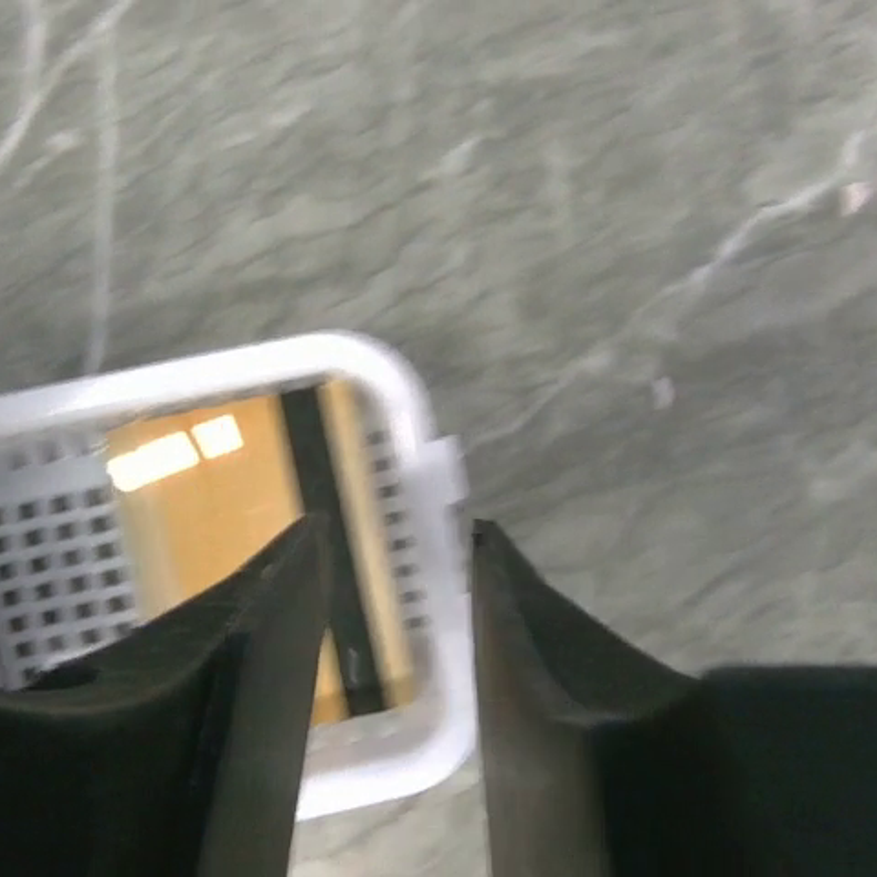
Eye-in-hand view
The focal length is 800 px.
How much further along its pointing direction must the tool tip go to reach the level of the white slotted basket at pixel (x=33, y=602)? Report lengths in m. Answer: 0.023 meters.
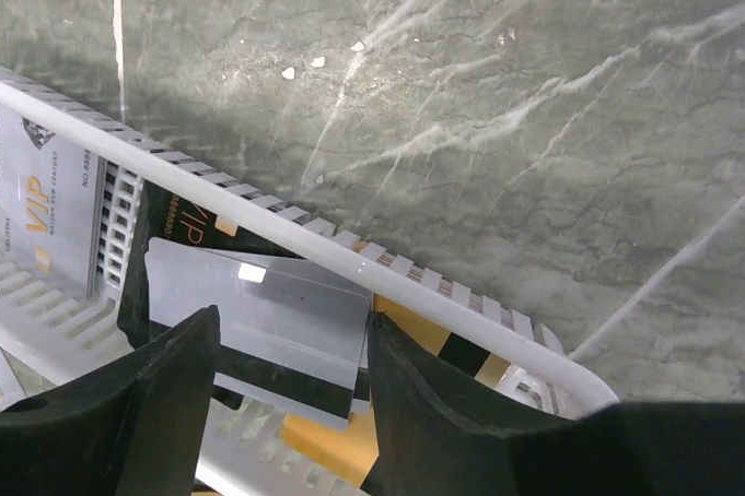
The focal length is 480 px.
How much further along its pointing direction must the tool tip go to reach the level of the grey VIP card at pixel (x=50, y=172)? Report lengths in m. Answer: 0.070 meters.
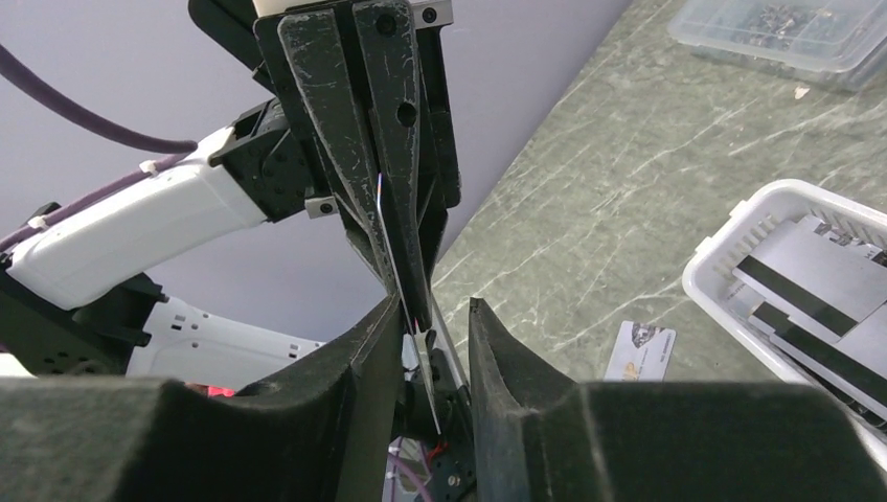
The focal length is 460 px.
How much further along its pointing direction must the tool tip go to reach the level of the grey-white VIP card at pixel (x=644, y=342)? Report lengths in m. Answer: 0.109 meters.
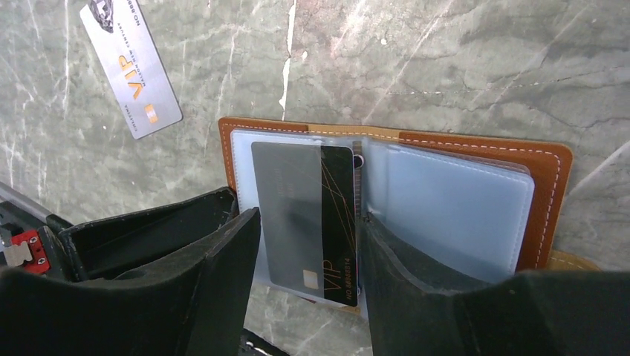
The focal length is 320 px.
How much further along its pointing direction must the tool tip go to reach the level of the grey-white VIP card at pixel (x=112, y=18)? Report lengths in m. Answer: 0.115 meters.
